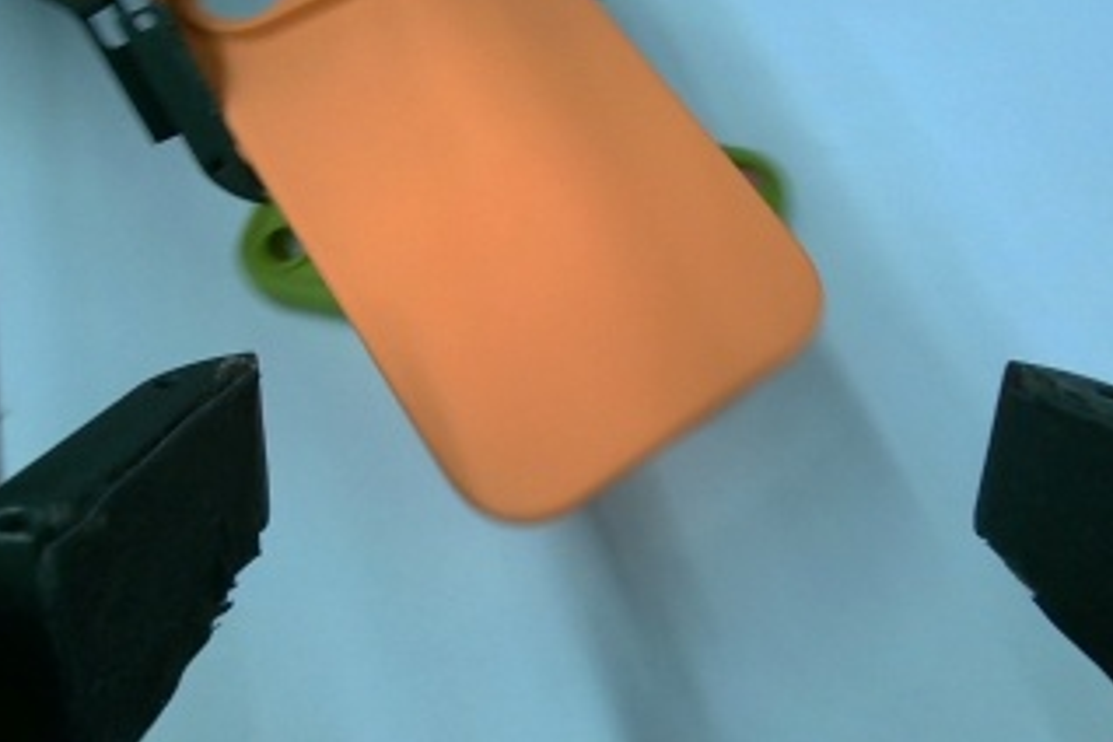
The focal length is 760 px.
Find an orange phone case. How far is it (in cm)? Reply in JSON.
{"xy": [505, 222], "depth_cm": 13.4}
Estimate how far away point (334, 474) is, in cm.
19.8
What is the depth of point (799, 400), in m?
0.20
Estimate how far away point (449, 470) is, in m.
0.12
